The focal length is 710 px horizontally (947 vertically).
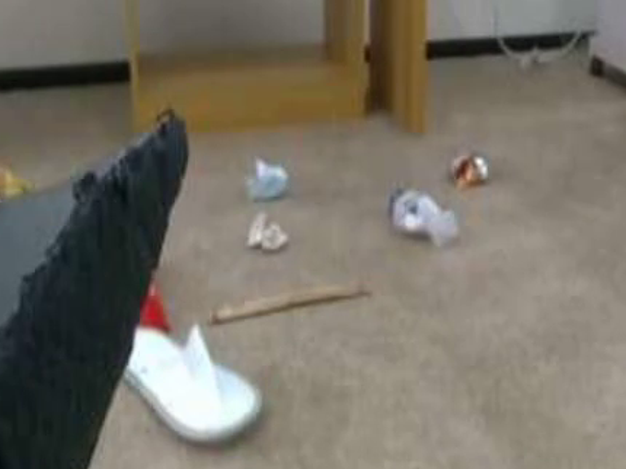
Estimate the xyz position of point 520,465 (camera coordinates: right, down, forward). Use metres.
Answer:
(0.246, 0.204, 0.819)

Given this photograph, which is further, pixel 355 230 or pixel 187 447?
pixel 355 230

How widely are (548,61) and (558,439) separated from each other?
1676 millimetres

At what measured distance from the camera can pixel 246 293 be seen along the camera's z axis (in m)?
1.161

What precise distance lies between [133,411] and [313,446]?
23.8cm

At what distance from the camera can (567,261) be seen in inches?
47.00

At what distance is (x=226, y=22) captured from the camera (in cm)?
217.8

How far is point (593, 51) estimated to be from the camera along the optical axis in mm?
2156

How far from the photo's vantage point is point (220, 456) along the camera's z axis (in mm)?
865

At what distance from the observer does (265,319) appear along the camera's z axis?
3.598ft

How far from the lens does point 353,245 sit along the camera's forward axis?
50.16 inches

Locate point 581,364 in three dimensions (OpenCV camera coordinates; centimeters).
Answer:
(38.0, 13.9, 96.0)

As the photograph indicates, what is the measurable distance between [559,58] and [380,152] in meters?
1.047

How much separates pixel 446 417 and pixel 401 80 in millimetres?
996

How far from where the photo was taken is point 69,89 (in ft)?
6.937

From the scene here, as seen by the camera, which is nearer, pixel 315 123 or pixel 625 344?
pixel 625 344

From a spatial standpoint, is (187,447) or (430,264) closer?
(187,447)

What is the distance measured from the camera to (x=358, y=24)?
5.956 ft

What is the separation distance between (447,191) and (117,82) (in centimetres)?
114.0

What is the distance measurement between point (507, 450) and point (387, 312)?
301 millimetres

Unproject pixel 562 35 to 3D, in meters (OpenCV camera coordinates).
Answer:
(0.919, -0.546, 2.437)

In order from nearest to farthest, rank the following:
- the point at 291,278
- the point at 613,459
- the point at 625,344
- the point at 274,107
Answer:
the point at 613,459
the point at 625,344
the point at 291,278
the point at 274,107

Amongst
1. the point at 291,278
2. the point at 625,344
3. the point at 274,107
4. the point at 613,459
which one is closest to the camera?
the point at 613,459
